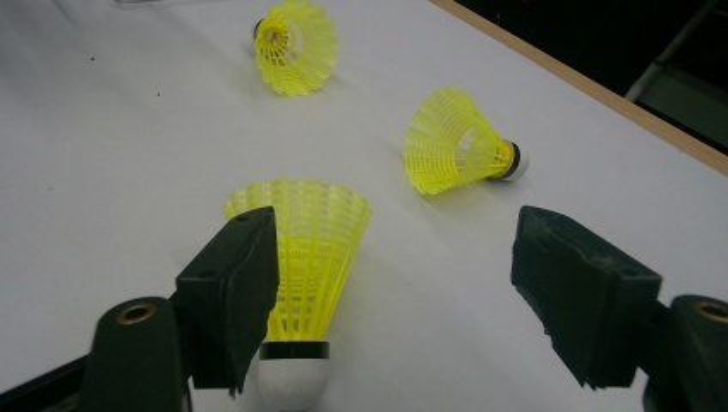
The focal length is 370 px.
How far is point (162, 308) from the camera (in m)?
0.064
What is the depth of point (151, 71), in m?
0.268
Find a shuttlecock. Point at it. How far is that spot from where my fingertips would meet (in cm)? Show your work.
Where the fingertips would meet: pixel (392, 227), depth ≈ 11.2 cm
Shuttlecock: pixel (321, 212), depth ≈ 14.4 cm
Ahead = object depth - fingertip depth = 14.4 - 11.2 = 3.2 cm
Right of the fingertips ≈ -2.5 cm
Down from the fingertips ≈ -0.4 cm
Total distance = √(ahead² + right² + down²) = √(3.2² + (-2.5)² + (-0.4)²) = 4.1 cm
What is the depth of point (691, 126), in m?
1.336
